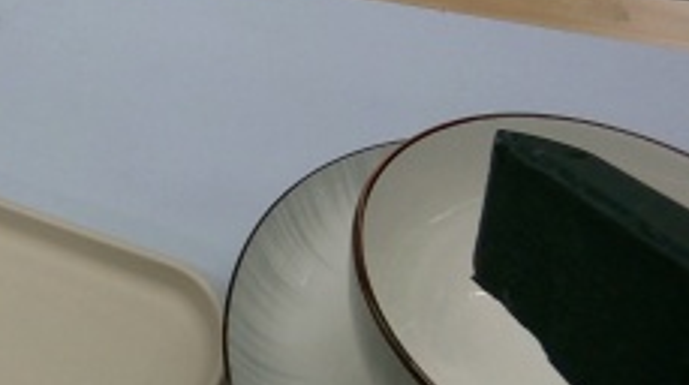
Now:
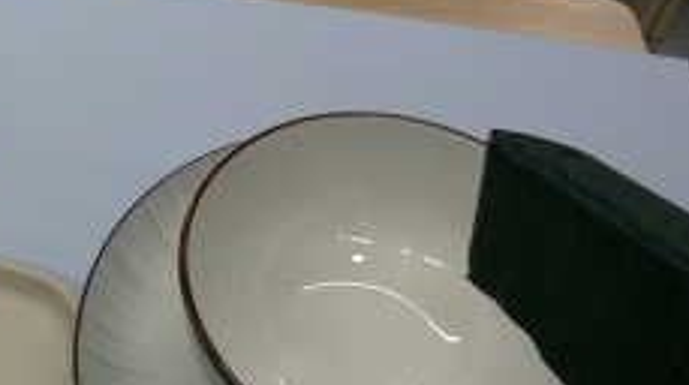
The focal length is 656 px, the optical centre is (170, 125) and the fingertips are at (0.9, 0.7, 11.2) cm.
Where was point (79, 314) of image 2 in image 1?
[226, 306]
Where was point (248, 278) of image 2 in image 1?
[409, 280]
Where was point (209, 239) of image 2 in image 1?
[375, 234]
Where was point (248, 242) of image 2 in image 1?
[410, 242]
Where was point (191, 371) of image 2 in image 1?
[347, 369]
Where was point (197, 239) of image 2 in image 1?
[368, 231]
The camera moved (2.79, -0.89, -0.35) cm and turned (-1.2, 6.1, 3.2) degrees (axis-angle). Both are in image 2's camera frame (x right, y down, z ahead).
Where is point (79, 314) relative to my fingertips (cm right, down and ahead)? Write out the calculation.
Match in image 1: (226, 306)
Lens distortion: small
Without the rotation = (226, 306) rotated by (1.2, -6.1, -3.2) degrees = (165, 289)
Disparity in x = 165 - 79 = 86 px
Pixels from centre = 165 - 170 = -5 px
Depth = (focal length * move right - pixels from centre * move ahead) / disparity = (656 * 2.79 - (-5) * (-0.35)) / 86 = (1830.24 - 1.75) / 86 = 1828.49 / 86 = 21.3 cm
Right of the camera = (x - centre x) * depth / focal length = (79 - 170) * 21.3 / 656 = -3.0 cm
Down from the camera = (y - centre y) * depth / focal length = (314 - 125) * 21.3 / 656 = 6.1 cm
From the fingertips = (right, down, depth) - fingertips = (-3.0, 6.1, 21.3) - (0.9, 0.7, 11.2) = (-3.9, 5.4, 10.1) cm
Between the fingers? no
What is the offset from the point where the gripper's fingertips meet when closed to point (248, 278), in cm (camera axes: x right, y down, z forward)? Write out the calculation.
Match in image 1: (409, 280)
Lens distortion: small
Without the rotation = (409, 280) rotated by (1.2, -6.1, -3.2) degrees = (339, 250)
Disparity in x = 339 - 248 = 91 px
Pixels from centre = 339 - 170 = 169 px
Depth = (focal length * move right - pixels from centre * move ahead) / disparity = (656 * 2.79 - 169 * (-0.35)) / 91 = (1830.24 - (-59.15)) / 91 = 1889.39 / 91 = 20.8 cm
Right of the camera = (x - centre x) * depth / focal length = (248 - 170) * 20.8 / 656 = 2.5 cm
Down from the camera = (y - centre y) * depth / focal length = (278 - 125) * 20.8 / 656 = 4.9 cm
From the fingertips = (right, down, depth) - fingertips = (2.5, 4.9, 20.8) - (0.9, 0.7, 11.2) = (1.6, 4.2, 9.6) cm
Between the fingers? no
